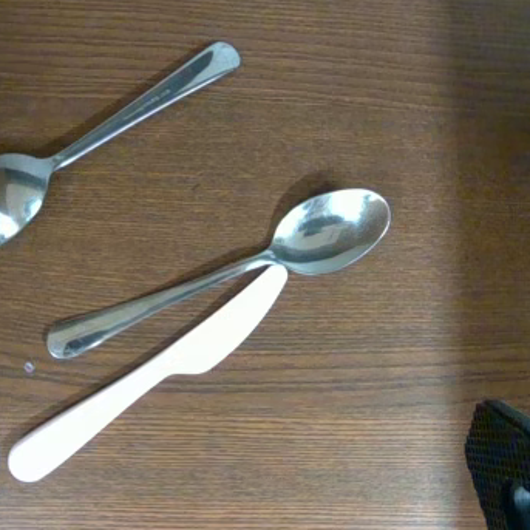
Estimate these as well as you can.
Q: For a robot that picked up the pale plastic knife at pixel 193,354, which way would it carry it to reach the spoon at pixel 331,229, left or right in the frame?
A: Right
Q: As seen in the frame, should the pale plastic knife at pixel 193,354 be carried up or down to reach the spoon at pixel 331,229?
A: Up
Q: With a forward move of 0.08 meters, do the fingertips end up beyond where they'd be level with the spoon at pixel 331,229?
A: No
